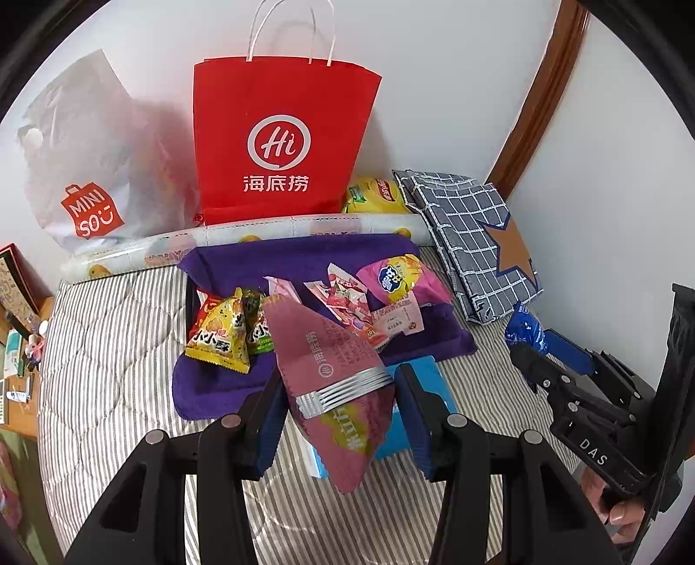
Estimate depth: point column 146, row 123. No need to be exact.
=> 23 cm
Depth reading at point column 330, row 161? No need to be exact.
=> 34 cm
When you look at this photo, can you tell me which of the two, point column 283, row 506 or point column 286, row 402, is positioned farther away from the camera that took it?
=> Point column 283, row 506
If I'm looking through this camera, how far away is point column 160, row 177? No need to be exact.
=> 28 cm
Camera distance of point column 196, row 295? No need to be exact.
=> 29 cm
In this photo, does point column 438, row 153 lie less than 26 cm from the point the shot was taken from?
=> No
